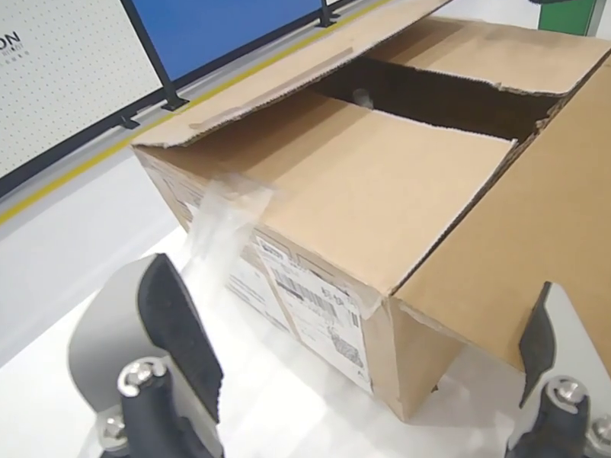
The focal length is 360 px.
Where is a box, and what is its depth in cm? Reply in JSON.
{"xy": [505, 162], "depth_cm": 18.3}
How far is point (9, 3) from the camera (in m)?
1.504
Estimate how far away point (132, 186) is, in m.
1.727
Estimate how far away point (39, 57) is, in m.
1.675
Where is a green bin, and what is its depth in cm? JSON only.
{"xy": [577, 17], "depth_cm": 152.6}
